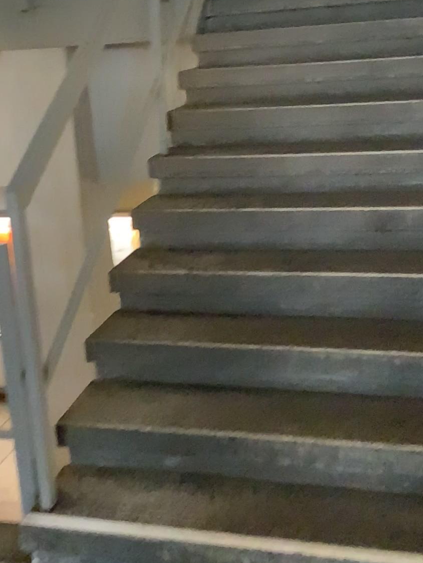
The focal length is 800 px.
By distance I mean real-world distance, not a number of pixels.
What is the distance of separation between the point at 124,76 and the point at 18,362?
2.42m

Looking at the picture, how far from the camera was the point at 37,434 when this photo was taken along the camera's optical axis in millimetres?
2385

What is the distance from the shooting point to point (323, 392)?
2530mm

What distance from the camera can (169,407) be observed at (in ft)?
8.36

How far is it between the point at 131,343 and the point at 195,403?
0.35m

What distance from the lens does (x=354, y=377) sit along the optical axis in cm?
254

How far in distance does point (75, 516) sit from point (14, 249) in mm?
787

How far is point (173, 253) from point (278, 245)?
1.35 ft

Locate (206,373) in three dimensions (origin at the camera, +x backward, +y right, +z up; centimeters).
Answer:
(-266, -2, -30)

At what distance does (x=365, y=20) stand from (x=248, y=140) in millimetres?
927

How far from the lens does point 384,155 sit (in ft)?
10.8

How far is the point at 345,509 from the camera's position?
2.28 m

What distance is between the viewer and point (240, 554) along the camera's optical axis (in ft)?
7.16

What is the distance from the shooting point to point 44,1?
14.0ft

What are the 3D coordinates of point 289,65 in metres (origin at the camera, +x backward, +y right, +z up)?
(-3.73, 0.37, 1.02)

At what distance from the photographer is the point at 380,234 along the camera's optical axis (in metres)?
2.92

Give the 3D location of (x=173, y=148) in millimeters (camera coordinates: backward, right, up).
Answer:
(-3594, -174, 605)
